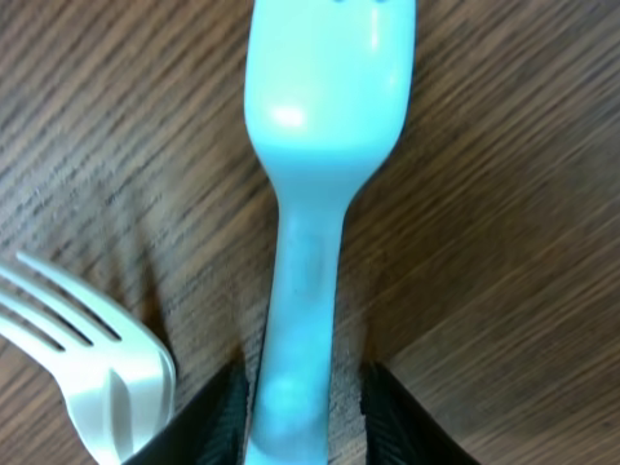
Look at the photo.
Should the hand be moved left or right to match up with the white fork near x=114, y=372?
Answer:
My answer: left.
